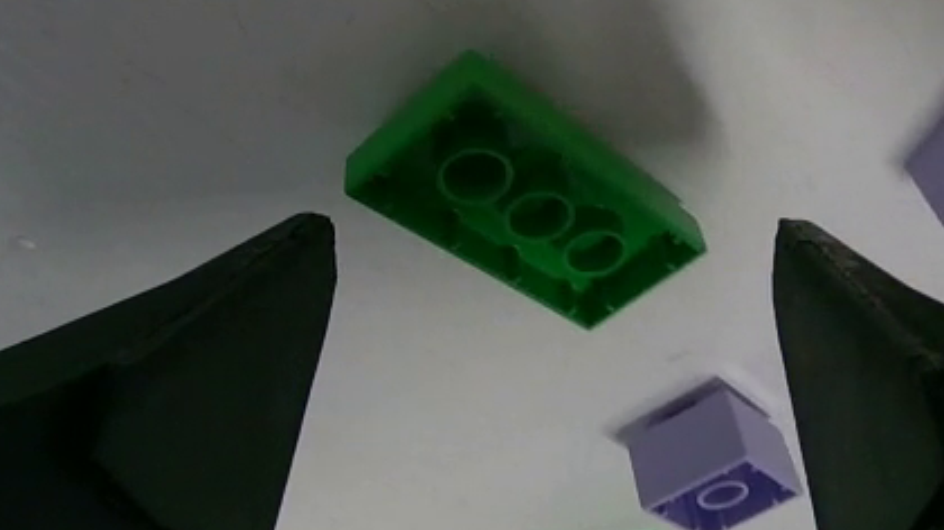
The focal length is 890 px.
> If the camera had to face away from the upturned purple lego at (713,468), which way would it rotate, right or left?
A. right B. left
B.
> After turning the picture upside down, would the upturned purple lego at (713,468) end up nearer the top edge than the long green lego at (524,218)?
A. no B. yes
B.
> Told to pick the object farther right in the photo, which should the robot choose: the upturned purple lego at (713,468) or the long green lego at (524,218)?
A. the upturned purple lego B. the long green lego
A.
